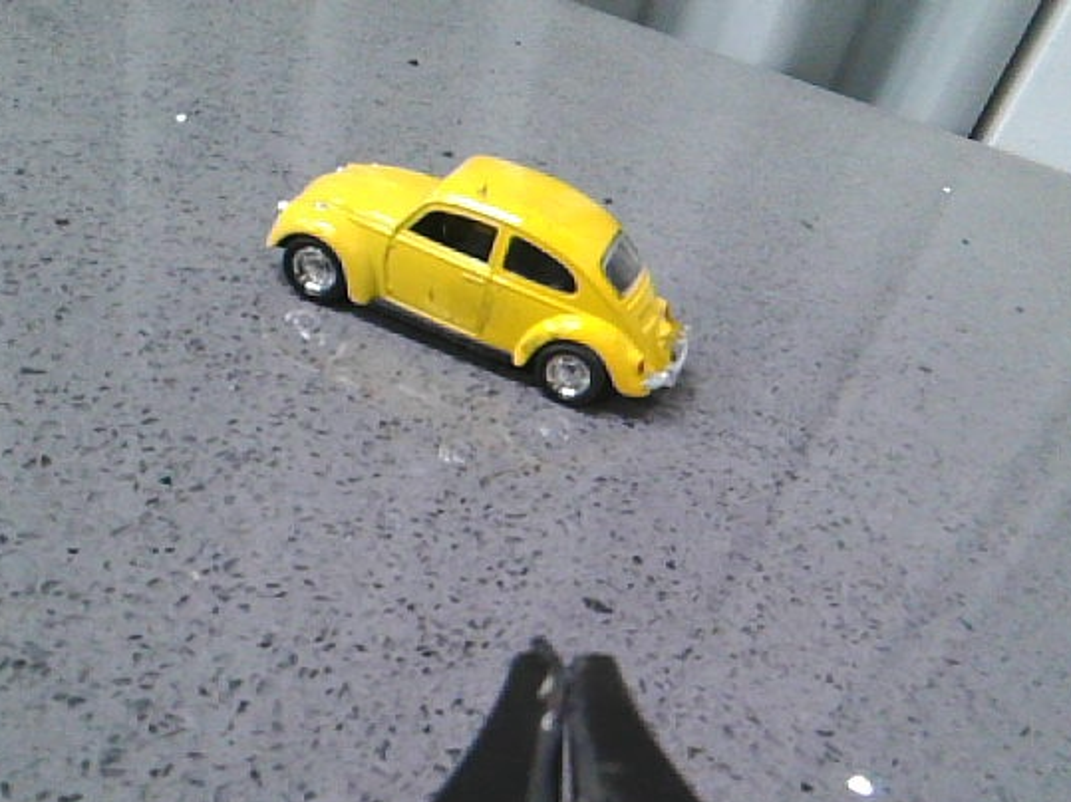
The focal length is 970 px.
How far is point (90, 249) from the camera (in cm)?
24.1
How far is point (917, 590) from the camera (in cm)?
22.9
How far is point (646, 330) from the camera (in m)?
0.242
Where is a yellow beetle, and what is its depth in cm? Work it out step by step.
Position in the image: (493, 253)
Opposite edges: (307, 186), (687, 343)
Size in the image = sqrt((687 - 307)^2 + (343 - 186)^2) = 411 px
Actual size ≈ 10.6 cm
Distance from the camera = focal length * actual size / size in the image = 970 * 10.6 / 411 = 25.0 cm
